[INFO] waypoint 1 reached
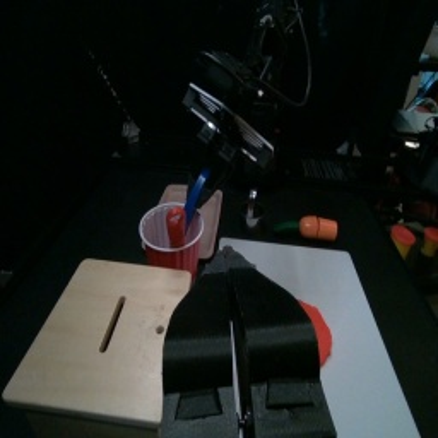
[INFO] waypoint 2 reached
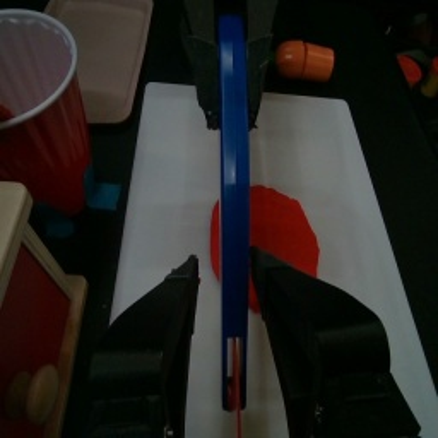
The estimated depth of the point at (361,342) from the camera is 0.072 m.
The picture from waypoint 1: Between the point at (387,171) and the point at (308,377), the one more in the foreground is the point at (308,377).
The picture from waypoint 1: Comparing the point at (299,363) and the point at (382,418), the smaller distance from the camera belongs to the point at (299,363).
